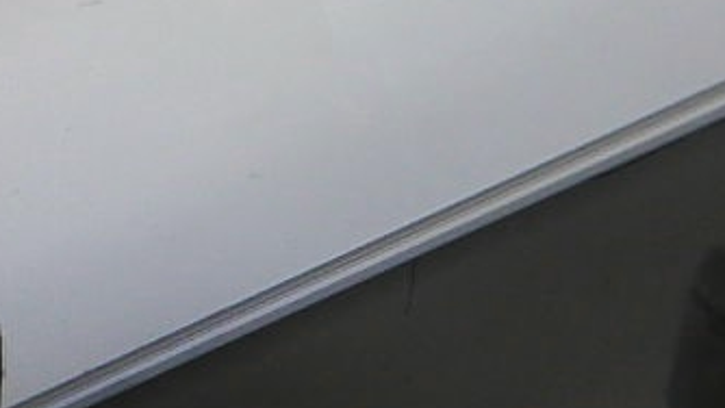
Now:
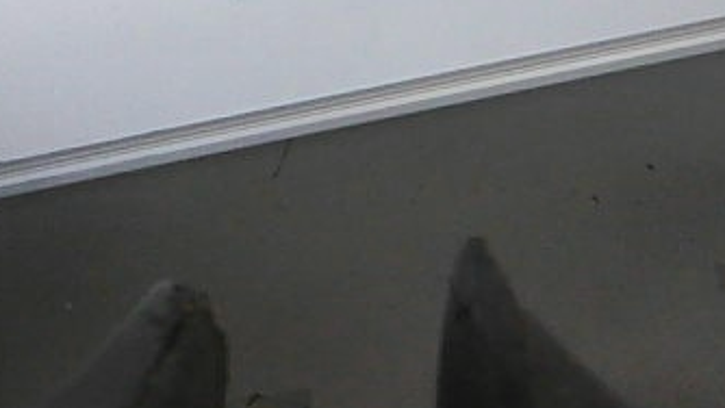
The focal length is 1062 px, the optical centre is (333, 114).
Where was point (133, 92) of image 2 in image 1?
[185, 278]
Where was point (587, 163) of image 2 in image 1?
[716, 231]
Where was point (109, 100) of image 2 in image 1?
[166, 291]
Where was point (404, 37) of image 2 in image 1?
[419, 171]
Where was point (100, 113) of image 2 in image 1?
[162, 304]
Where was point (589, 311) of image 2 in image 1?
out of view
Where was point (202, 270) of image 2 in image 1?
out of view
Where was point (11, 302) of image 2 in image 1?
out of view
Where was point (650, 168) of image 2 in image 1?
out of view
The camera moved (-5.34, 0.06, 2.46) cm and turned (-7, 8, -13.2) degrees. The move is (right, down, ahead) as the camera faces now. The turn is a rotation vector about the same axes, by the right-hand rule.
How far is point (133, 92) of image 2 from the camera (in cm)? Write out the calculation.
Same point in image 1: (185, 278)
Lens distortion: small
Corrected for the turn = (185, 278) rotated by (7, -8, 13.2) degrees = (13, 95)
Parallax in x = 13 - 133 = -120 px
Pixels from centre = 13 - 333 = -320 px
Depth = (focal length * move right - pixels from centre * move ahead) / parallax = (1062 * (-5.34) - (-320) * 2.46) / (-120) = (-5671.08 - (-787.2)) / (-120) = -4883.88 / (-120) = 40.7 cm
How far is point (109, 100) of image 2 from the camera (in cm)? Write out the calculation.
Same point in image 1: (166, 291)
Lens distortion: small
Corrected for the turn = (166, 291) rotated by (7, -8, 13.2) degrees = (-9, 103)
Parallax in x = -9 - 109 = -118 px
Pixels from centre = -9 - 333 = -342 px
Depth = (focal length * move right - pixels from centre * move ahead) / parallax = (1062 * (-5.34) - (-342) * 2.46) / (-118) = (-5671.08 - (-841.32)) / (-118) = -4829.76 / (-118) = 40.9 cm
